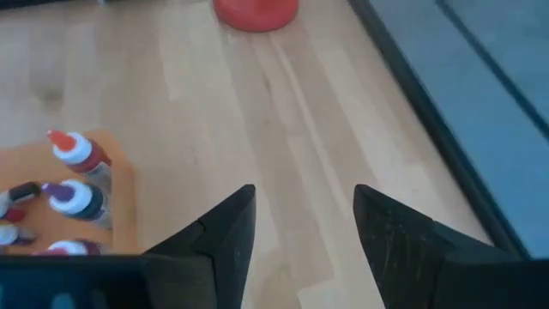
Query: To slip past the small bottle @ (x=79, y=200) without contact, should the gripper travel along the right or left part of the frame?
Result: right
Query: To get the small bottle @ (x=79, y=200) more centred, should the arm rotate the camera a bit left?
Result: yes
